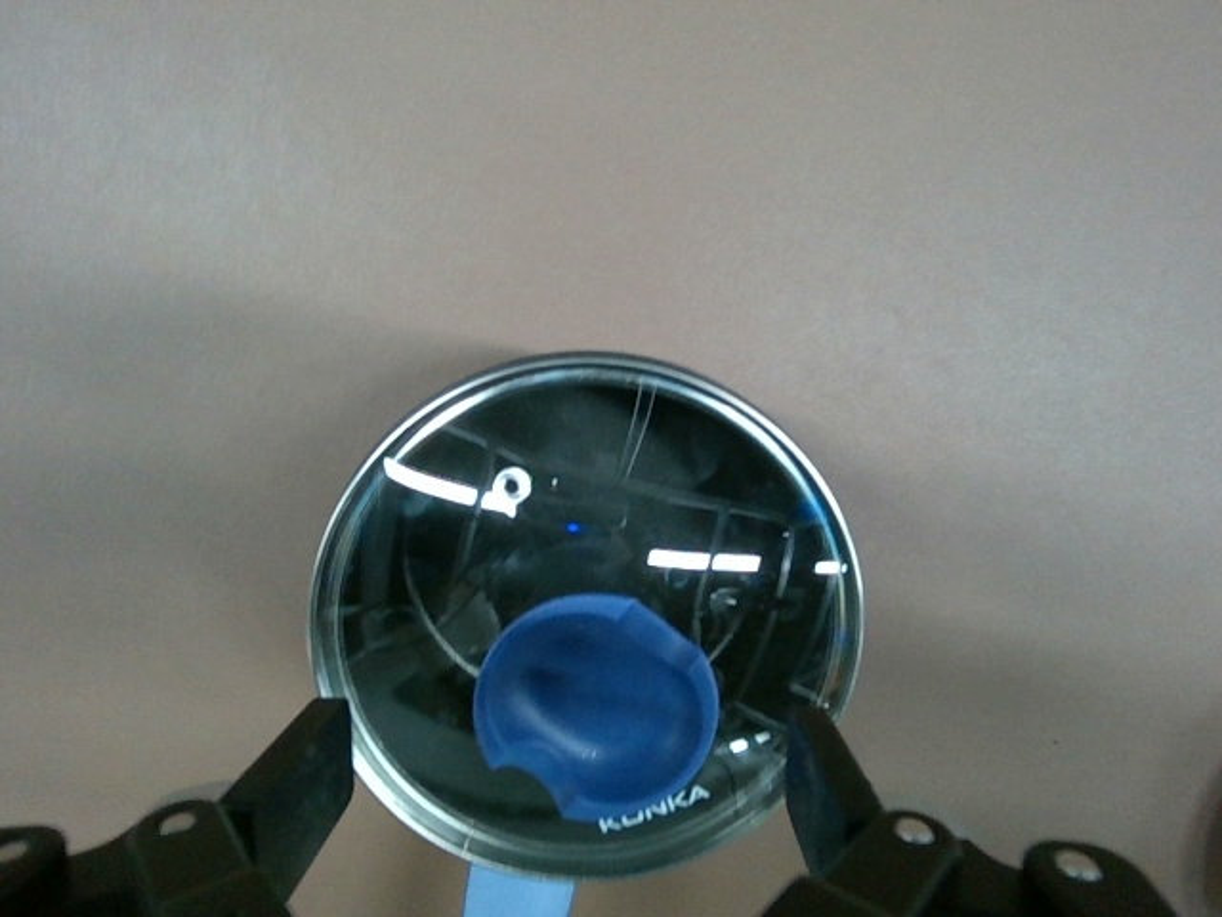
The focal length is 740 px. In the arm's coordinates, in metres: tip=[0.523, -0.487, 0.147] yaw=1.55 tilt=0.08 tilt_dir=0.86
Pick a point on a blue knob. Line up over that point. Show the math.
Blue knob: pixel (594, 692)
Where the gripper would land: (570, 703)
Gap right in the image ≈ 0.006 m
Gap up in the image ≈ 0.002 m
Image right, in the arm's axes = (cos(yaw), sin(yaw)) = (cos(1.55), sin(1.55)) = (0.021, 1.000)
Image up, in the arm's axes = (-sin(yaw), cos(yaw)) = (-1.000, 0.021)
Move = gap right · image right + gap up · image up = 0.006 · (0.021, 1.000) + 0.002 · (-1.000, 0.021) = (-0.002, 0.006) m
Goal = tip + move = (0.523, -0.487) + (-0.002, 0.006) = (0.521, -0.481) m
Length of the move = √((-0.002)² + 0.006²) = 0.006 m
Lined up already (within 0.02 m)? 0.006 < 0.02, so yes
